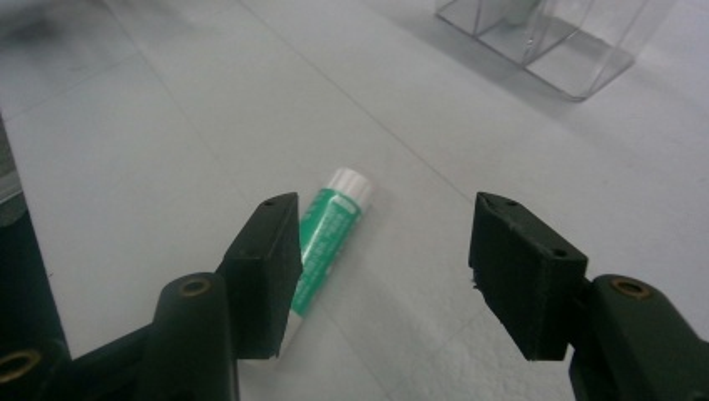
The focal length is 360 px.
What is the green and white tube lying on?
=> A creased white surface
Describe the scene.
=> Two black gripper fingers reach over a white surface marked with crease lines. A green and white capped tube lies near the left finger, partly hidden by it. A clear plastic holder with compartments stands at the upper right.
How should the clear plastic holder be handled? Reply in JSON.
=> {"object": "clear plastic holder", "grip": "gentle, on a wall or rim", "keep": "upright", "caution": "thin, see-through walls may crack and are hard to see"}
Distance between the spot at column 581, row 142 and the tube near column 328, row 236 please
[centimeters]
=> 15.2 cm
